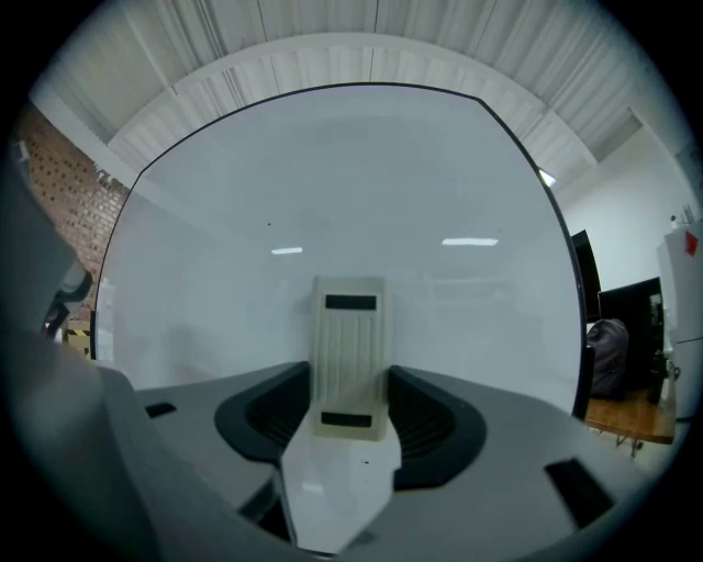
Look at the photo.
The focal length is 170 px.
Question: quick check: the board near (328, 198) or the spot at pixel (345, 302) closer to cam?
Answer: The spot at pixel (345, 302) is closer.

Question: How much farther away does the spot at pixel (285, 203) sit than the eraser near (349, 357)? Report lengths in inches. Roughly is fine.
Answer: By about 4 inches.

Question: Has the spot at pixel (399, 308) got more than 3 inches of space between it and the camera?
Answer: yes

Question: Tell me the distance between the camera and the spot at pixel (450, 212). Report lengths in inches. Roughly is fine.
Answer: Depth: 6 inches.

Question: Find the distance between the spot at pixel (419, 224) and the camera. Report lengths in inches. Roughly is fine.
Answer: Roughly 6 inches.

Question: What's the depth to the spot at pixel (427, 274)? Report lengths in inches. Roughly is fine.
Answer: 6 inches from the camera.

